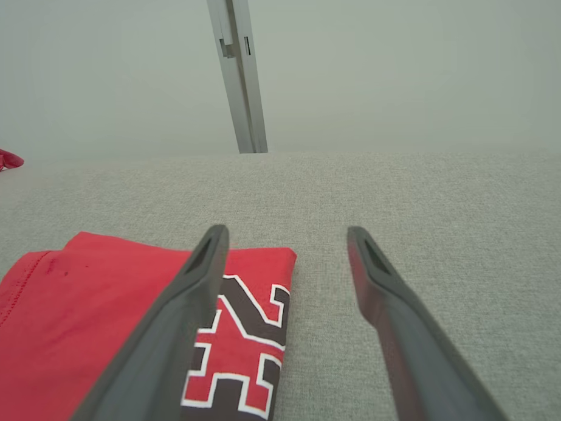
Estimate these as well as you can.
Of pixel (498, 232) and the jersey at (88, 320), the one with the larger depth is pixel (498, 232).
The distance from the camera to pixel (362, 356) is 18 cm.
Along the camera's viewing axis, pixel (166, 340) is 6 cm out.
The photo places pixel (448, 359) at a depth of 6 cm.
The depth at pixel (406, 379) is 6 cm.
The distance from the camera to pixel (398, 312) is 7 cm.
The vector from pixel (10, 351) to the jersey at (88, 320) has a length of 5 cm.
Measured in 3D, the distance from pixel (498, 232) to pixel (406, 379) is 25 cm.
